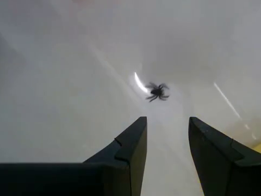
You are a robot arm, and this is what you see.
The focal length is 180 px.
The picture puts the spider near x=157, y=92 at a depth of 25 centimetres.
